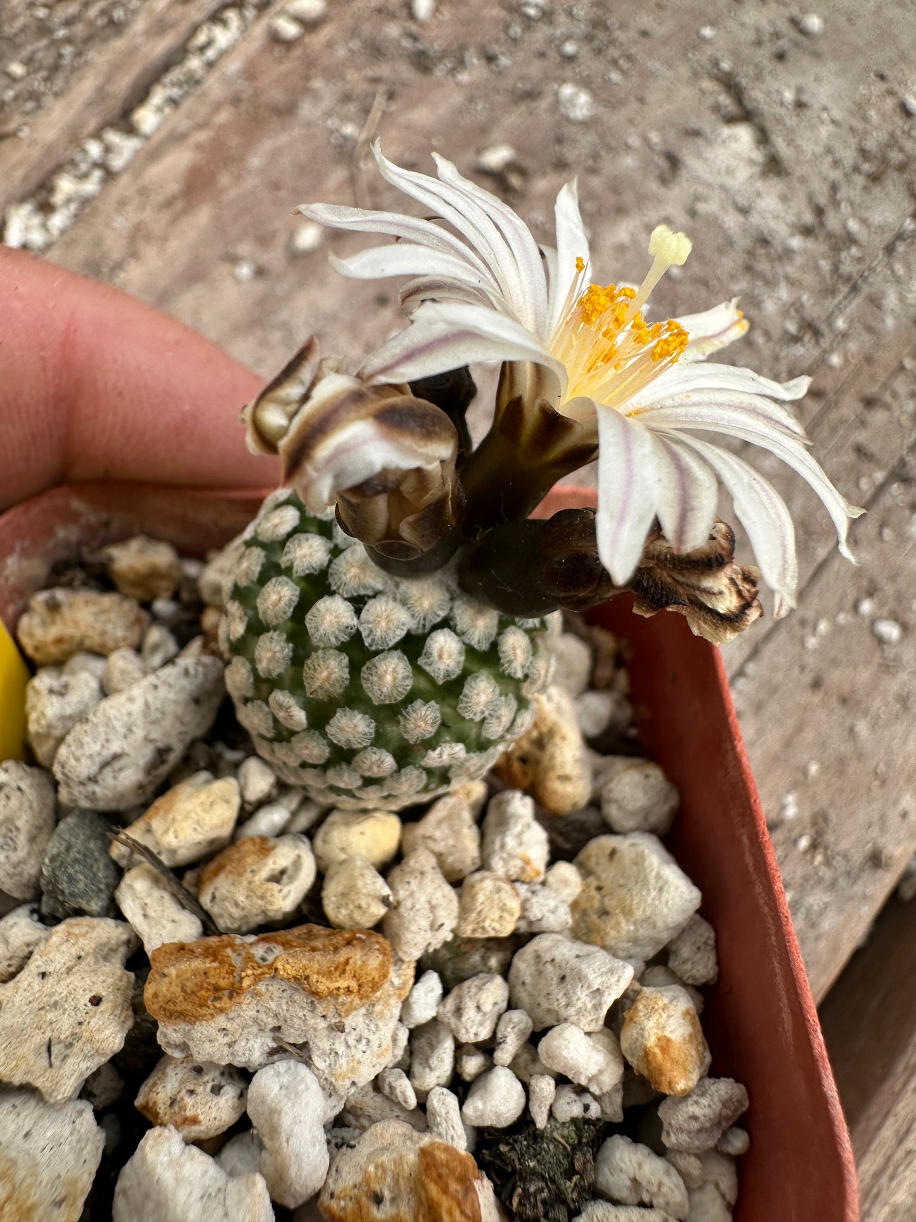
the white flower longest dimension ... 3.9 cm
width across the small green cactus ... 2.2 cm
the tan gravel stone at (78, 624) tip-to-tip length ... 1.0 cm
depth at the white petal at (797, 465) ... 8.7 cm
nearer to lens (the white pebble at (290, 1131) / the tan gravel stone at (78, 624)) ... the white pebble
